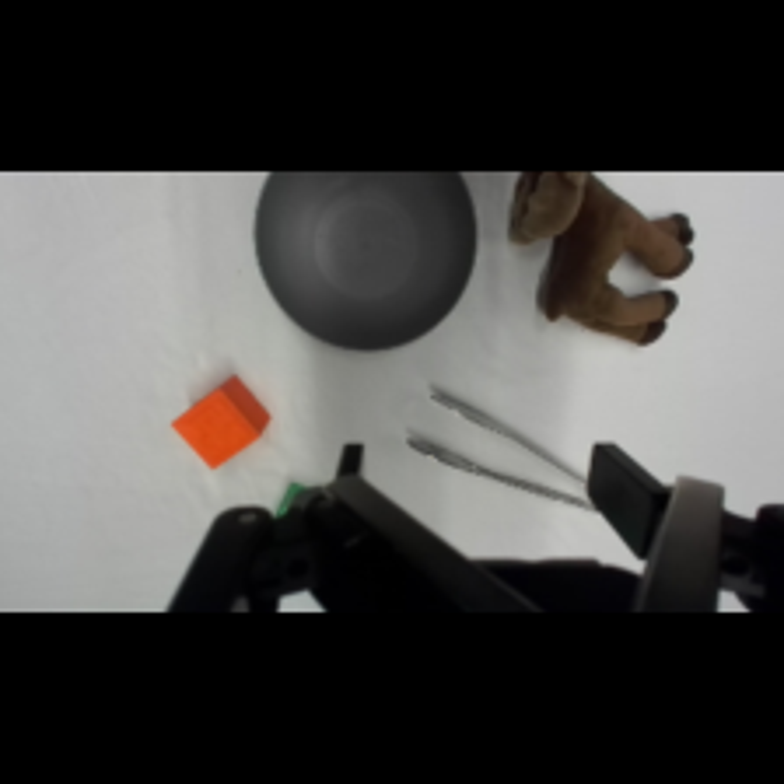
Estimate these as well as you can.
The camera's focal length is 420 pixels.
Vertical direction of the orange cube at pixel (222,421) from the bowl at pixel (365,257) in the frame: down
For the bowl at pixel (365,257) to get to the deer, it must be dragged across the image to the right.
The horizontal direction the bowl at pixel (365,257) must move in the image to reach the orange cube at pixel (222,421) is left.
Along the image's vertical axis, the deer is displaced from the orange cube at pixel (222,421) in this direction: up.
